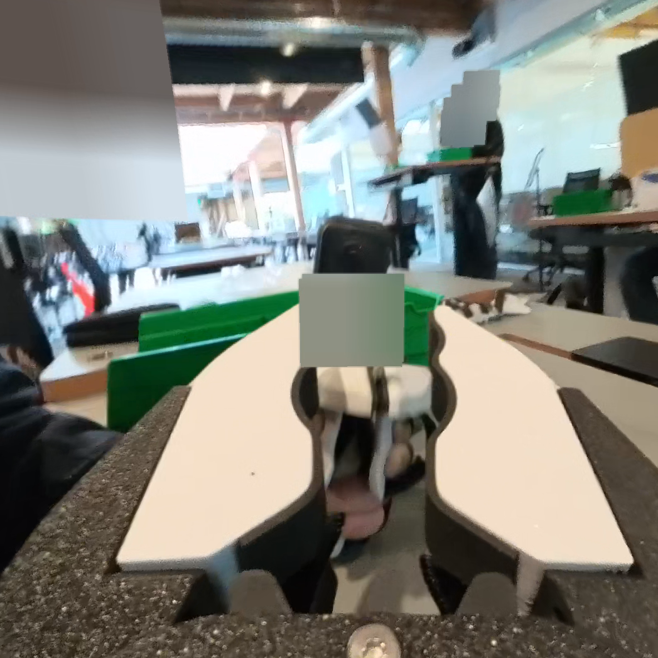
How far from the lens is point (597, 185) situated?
4.176 meters

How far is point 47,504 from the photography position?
0.902ft

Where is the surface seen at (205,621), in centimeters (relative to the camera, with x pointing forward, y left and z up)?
(5.1, 1.3, -3.3)

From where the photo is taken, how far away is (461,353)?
101 millimetres

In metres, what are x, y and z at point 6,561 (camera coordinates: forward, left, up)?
(0.272, 0.180, -0.134)

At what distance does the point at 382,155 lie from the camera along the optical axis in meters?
3.750

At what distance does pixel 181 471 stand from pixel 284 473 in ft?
0.056

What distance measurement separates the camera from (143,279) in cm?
313.7

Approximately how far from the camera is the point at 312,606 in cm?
21.8

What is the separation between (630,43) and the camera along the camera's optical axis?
4035 mm

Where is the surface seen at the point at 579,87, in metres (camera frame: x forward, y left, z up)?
(4.418, -2.595, 2.445)

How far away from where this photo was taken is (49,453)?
11.29 inches

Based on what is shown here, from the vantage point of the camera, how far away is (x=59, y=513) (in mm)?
71
